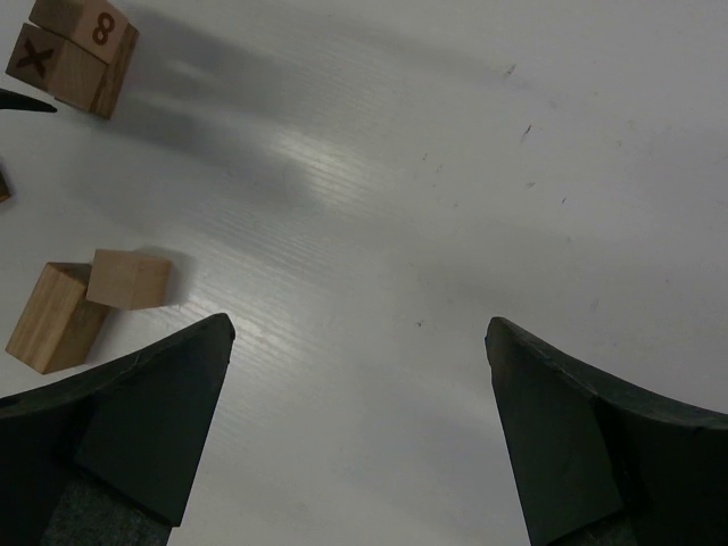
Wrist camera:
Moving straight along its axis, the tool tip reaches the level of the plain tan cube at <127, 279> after 0.073 m.
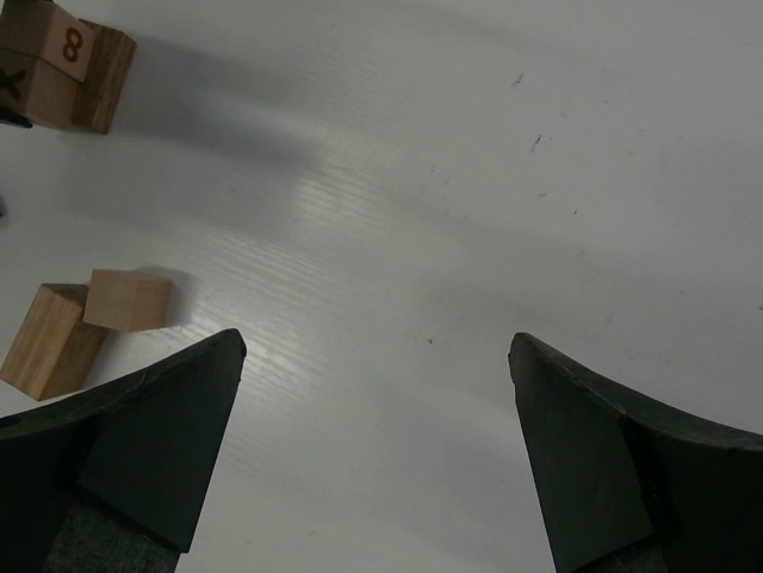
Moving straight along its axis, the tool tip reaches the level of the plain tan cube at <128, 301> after 0.070 m.
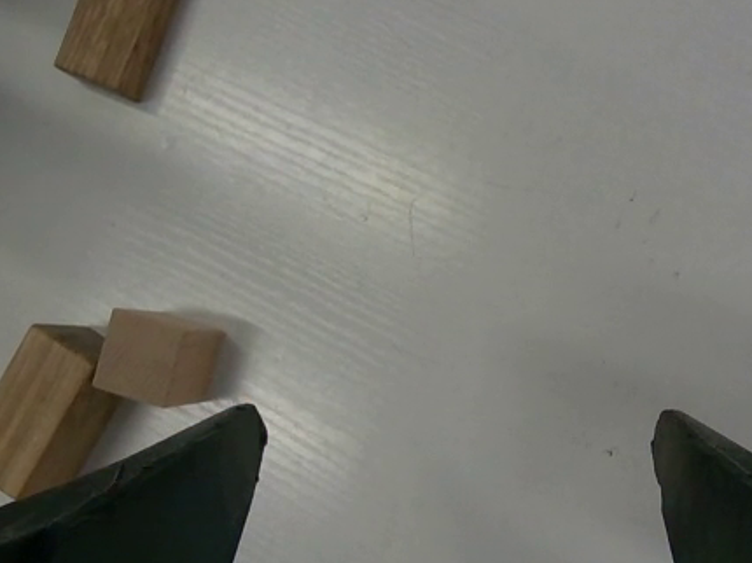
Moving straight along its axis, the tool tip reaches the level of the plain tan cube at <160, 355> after 0.069 m.
